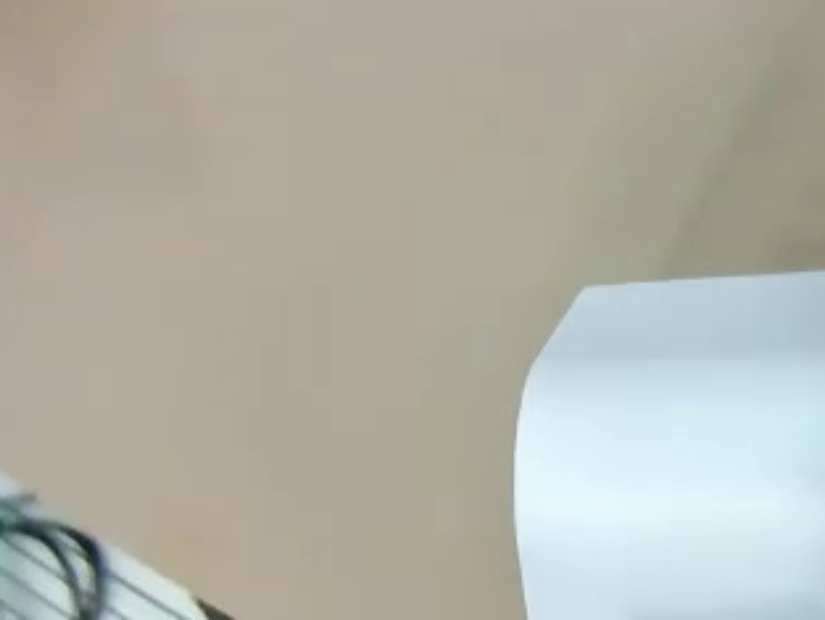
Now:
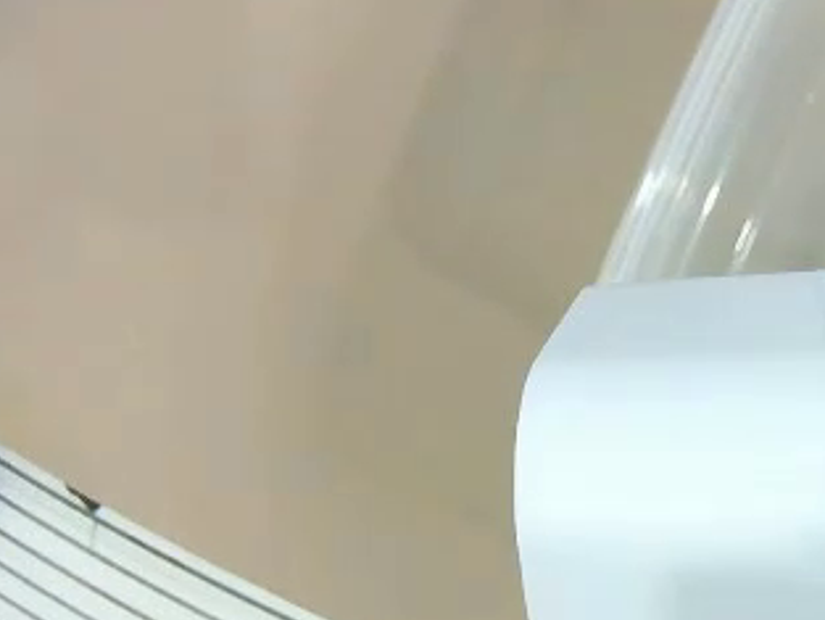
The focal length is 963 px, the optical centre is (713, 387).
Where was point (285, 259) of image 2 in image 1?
[501, 442]
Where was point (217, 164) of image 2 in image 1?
[437, 351]
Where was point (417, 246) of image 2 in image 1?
hidden
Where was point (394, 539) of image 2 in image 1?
out of view
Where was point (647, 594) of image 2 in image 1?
moved
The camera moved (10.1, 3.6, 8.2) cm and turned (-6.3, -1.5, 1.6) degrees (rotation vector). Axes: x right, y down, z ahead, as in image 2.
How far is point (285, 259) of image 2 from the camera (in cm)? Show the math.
Same point in image 1: (501, 442)
Lens distortion: too large to triangulate
Estimated depth ≈ 41.5 cm
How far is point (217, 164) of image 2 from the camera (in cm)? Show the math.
Same point in image 1: (437, 351)
Lens distortion: too large to triangulate
Estimated depth ≈ 40.2 cm
